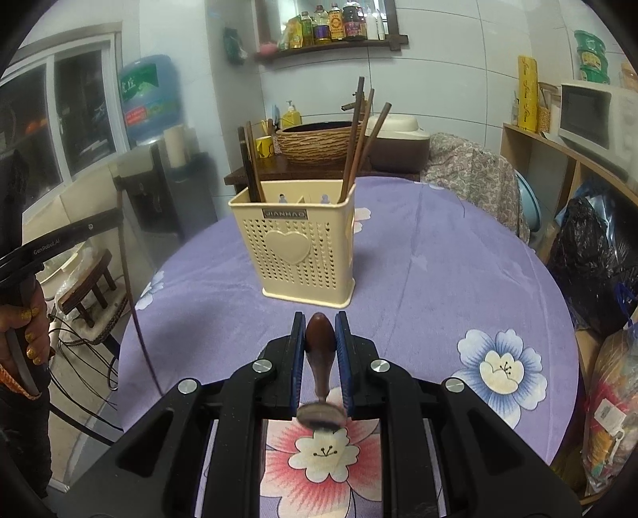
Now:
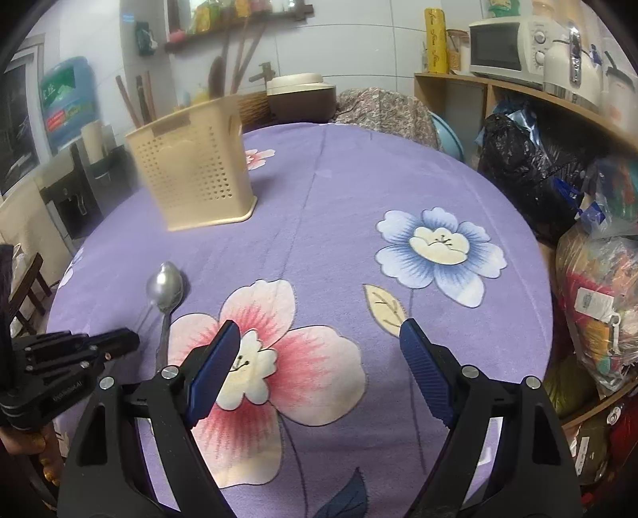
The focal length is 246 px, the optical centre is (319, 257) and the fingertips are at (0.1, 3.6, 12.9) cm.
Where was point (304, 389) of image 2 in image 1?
[373, 477]
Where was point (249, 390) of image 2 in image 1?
[333, 471]
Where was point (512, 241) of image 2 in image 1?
[559, 371]
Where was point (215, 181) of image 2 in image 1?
[322, 272]
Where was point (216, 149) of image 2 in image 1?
[330, 248]
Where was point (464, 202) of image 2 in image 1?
[534, 321]
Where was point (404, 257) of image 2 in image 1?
[472, 382]
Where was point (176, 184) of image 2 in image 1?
[281, 263]
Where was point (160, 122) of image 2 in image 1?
[273, 206]
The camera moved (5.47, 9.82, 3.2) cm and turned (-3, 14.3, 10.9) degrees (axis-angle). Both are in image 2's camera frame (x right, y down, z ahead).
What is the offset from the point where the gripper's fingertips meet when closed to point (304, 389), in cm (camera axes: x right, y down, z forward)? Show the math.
Same point in image 1: (373, 477)
Lens distortion: too large to triangulate
Depth ≈ 14.1 cm
Right of the camera ≈ -1.0 cm
Down from the camera ≈ 8.5 cm
From the fingertips = (right, down, depth) - fingertips = (-1.0, 8.5, 14.1) - (0.1, 3.6, 12.9) = (-1.1, 4.9, 1.2) cm
Between the fingers? no
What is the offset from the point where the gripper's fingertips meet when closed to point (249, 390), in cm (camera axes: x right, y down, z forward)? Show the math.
Same point in image 1: (333, 471)
Lens distortion: too large to triangulate
Depth ≈ 14.2 cm
Right of the camera ≈ -4.7 cm
Down from the camera ≈ 8.9 cm
From the fingertips = (right, down, depth) - fingertips = (-4.7, 8.9, 14.2) - (0.1, 3.6, 12.9) = (-4.8, 5.3, 1.3) cm
Between the fingers? no
